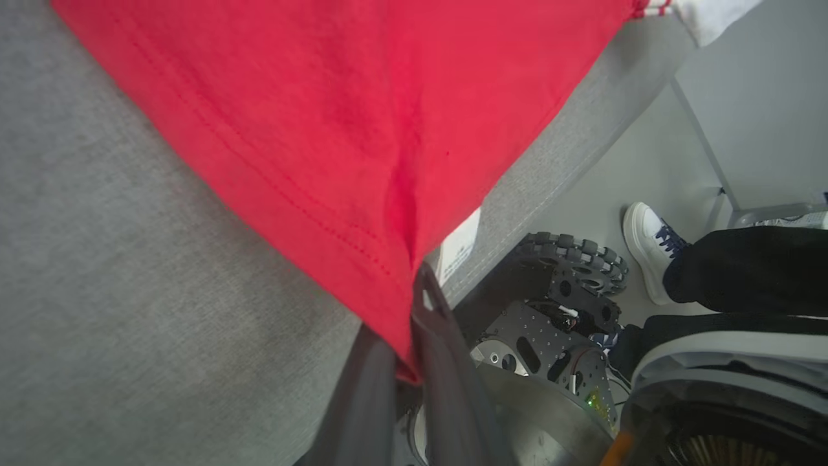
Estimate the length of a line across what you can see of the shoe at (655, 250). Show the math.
Actual size ≈ 12.6 cm
Opposite edges: (637, 259), (683, 239)
Apparent size = √((683 − 637)² + (259 − 239)²) = 50 px
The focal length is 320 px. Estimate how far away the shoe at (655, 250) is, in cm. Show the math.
Distance from the camera = focal length × actual size / apparent size = 320 × 12.6 / 50 = 80.6 cm
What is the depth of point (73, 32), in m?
0.089
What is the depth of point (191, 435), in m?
0.107
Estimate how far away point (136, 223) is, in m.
0.098
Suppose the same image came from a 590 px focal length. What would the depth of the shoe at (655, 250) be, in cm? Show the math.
Distance from the camera = focal length × actual size / apparent size = 590 × 12.6 / 50 = 148.7 cm
